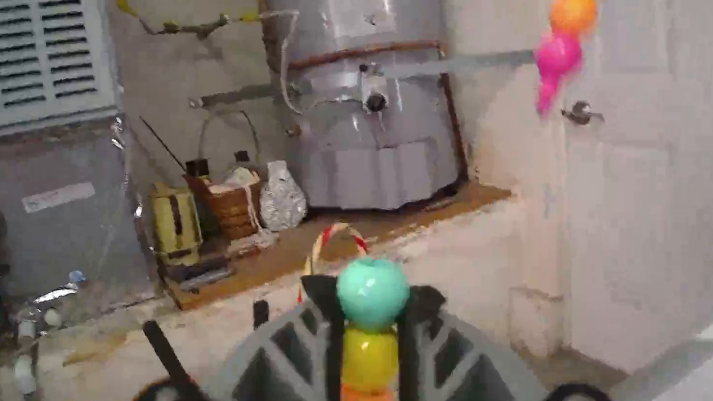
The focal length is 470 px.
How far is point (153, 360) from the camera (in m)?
0.989
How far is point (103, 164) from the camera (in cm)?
105.2
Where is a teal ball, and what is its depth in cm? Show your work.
Pixel: (372, 290)
Endpoints: (351, 322), (391, 261)
Apparent size = √((391 − 351)² + (322 − 261)²) = 73 px
Real size ≈ 1.6 cm
Depth = focal length × real size / apparent size = 470 × 1.6 / 73 = 10.3 cm
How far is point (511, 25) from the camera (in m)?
1.486
